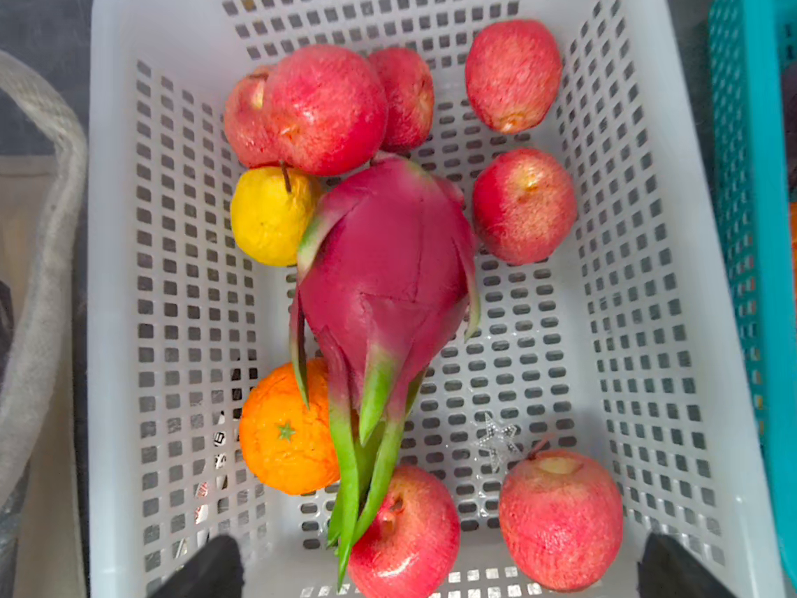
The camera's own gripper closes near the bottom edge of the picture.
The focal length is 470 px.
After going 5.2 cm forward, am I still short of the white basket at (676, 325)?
yes
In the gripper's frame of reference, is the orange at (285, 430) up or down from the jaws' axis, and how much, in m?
0.075 down
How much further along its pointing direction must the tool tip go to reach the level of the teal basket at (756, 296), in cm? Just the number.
10.7
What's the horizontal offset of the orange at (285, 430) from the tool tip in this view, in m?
0.075 to the left
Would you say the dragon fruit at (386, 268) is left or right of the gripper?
left
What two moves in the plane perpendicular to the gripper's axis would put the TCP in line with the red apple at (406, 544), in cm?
1.4 to the left; 10.6 down
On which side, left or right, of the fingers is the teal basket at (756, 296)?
right
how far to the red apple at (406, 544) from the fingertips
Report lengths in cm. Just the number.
13.6
